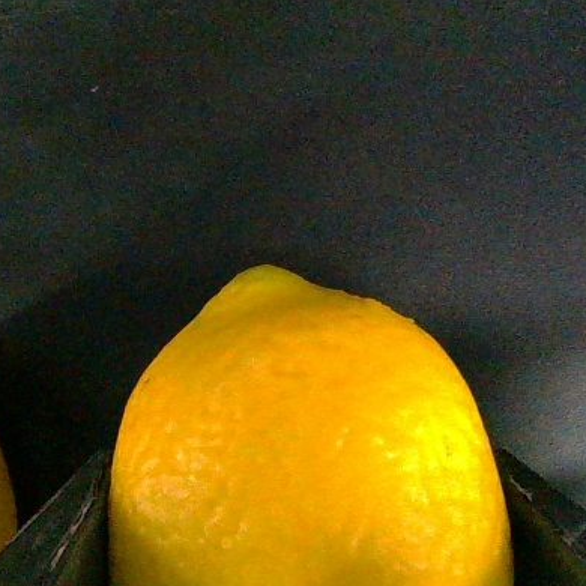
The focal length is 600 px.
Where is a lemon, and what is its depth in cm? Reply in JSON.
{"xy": [311, 529], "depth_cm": 7.3}
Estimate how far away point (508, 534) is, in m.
0.083
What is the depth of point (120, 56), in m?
0.145
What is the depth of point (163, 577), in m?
0.077
